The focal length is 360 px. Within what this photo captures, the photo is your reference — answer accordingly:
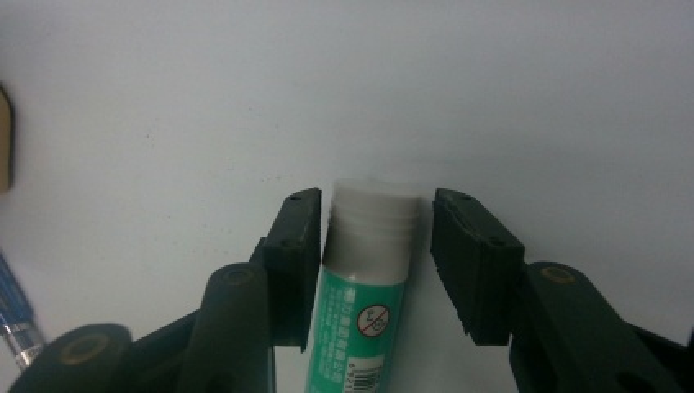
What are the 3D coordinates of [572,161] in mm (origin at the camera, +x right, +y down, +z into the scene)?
(61, -9, 96)

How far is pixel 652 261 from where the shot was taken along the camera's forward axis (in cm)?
9.2

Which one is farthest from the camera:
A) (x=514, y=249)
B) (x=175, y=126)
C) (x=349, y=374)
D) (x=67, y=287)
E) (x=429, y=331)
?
(x=67, y=287)

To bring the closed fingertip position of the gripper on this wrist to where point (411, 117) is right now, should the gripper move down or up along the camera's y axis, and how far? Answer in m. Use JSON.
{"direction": "up", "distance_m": 0.030}

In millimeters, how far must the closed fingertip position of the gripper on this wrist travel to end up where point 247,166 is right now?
51

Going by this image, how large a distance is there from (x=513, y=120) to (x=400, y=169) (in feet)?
0.114

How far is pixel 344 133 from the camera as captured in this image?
0.380 ft

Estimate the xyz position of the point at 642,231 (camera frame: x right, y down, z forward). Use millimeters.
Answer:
(78, 9, 92)

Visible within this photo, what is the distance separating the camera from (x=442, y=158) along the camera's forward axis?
0.350ft

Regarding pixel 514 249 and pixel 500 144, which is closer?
pixel 514 249

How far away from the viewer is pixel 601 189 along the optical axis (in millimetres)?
94

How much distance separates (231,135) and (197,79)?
25mm

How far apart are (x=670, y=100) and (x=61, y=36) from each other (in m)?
0.216

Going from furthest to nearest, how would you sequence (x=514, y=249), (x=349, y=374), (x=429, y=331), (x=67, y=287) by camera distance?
(x=67, y=287) → (x=429, y=331) → (x=349, y=374) → (x=514, y=249)

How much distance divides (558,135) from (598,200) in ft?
0.067

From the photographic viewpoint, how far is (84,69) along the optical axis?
0.490ft

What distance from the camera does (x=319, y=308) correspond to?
88 mm

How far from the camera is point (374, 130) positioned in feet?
0.369

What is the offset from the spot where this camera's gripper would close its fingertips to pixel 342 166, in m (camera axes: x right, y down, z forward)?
(-0.010, -0.016, 0.005)

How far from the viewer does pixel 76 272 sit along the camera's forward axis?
16.7cm

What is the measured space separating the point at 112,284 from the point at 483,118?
0.553ft

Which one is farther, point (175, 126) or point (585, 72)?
point (175, 126)

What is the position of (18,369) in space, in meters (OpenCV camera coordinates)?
(-0.176, 0.093, 0.191)

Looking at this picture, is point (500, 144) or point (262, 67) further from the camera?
point (262, 67)

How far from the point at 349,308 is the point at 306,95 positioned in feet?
0.232

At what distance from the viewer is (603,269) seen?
0.096 metres

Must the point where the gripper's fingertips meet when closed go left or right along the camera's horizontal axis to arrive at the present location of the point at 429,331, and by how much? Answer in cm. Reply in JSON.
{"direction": "right", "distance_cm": 1.8}
